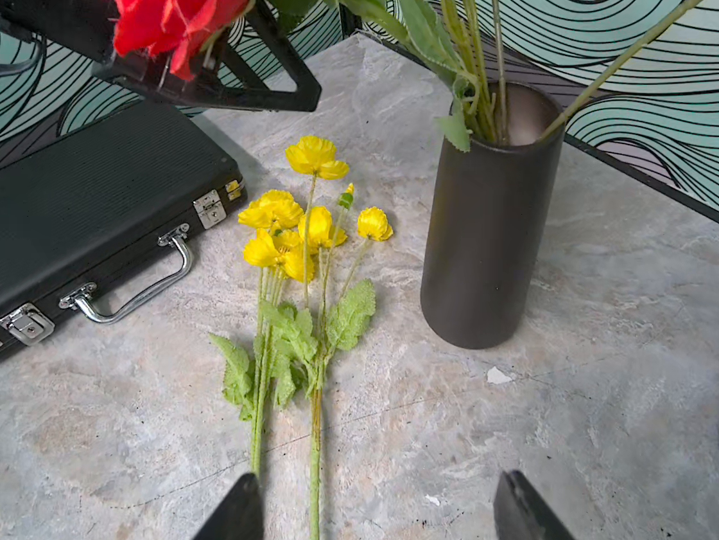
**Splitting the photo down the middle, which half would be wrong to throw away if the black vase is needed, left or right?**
right

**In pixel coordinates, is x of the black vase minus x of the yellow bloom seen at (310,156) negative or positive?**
positive

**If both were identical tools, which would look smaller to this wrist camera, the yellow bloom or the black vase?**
the yellow bloom

